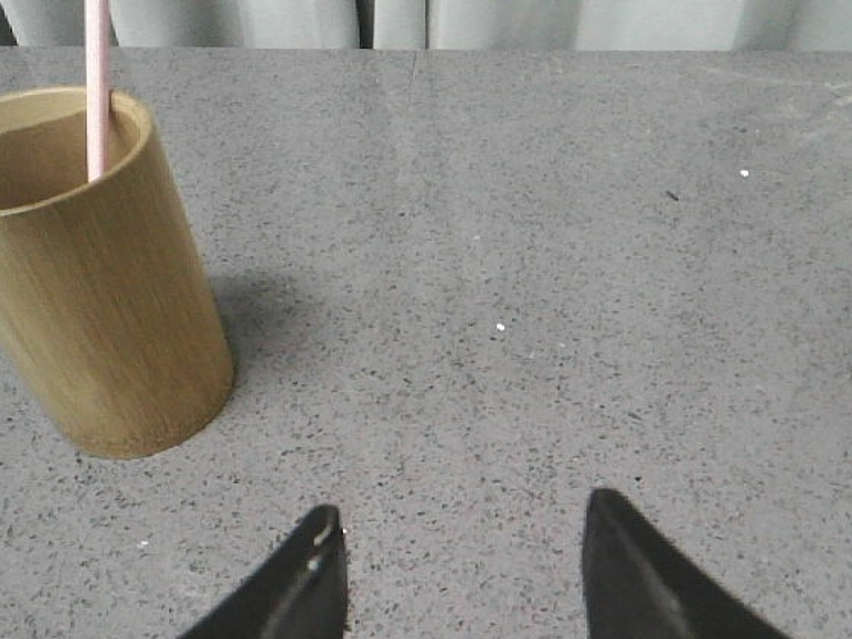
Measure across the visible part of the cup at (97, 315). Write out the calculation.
Physical size ≈ 14.7 cm
Opposite edges: (23, 91), (144, 455)
Size in pixels = √((144 - 23)² + (455 - 91)²) = 384 px
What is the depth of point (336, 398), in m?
0.344
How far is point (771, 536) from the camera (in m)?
0.296
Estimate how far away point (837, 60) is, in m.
0.567
